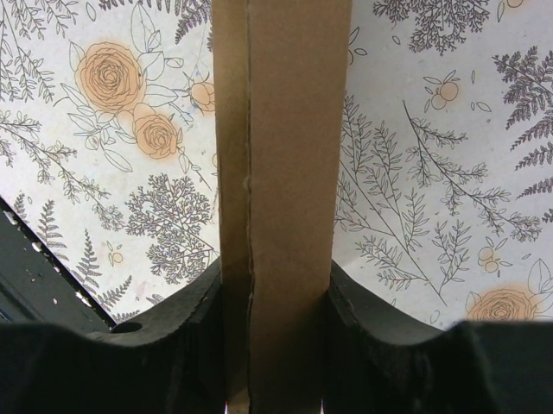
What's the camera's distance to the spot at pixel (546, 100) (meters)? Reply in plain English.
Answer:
The spot at pixel (546, 100) has a depth from the camera of 0.204 m.
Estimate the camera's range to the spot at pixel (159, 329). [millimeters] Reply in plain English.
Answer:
Looking through the camera, the spot at pixel (159, 329) is about 72 mm away.
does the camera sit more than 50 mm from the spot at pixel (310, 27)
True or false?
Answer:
True.
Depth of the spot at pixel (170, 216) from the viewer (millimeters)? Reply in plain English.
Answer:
The spot at pixel (170, 216) has a depth from the camera of 242 mm.
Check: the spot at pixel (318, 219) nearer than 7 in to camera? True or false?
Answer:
True.
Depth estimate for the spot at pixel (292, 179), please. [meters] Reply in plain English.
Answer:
The distance between the lens and the spot at pixel (292, 179) is 0.087 m.
